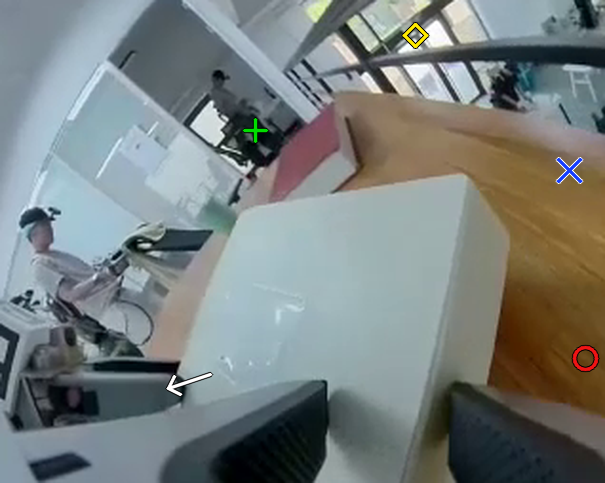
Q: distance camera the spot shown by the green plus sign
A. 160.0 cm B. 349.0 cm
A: B.
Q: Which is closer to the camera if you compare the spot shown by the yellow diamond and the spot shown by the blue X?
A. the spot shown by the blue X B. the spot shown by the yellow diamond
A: A.
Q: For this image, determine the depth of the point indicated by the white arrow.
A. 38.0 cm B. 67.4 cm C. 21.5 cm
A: C.
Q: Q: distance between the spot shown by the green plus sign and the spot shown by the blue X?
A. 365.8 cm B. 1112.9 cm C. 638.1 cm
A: A.
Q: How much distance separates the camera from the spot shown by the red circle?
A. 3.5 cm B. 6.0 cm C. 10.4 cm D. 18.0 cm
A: C.
